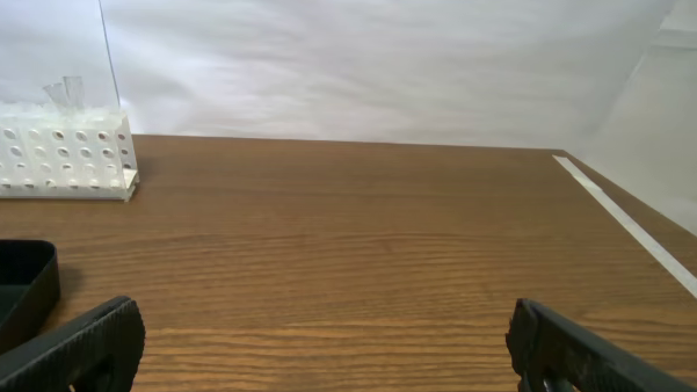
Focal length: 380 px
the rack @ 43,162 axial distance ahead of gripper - 30.0 cm
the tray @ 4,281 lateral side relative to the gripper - left
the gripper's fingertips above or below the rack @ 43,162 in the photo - below
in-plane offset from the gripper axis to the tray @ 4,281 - left by 26.7 cm, down by 12.9 cm
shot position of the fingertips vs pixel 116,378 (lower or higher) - higher
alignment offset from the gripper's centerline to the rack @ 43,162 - left by 30.8 cm, down by 7.9 cm
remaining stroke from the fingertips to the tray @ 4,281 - 16.5 cm
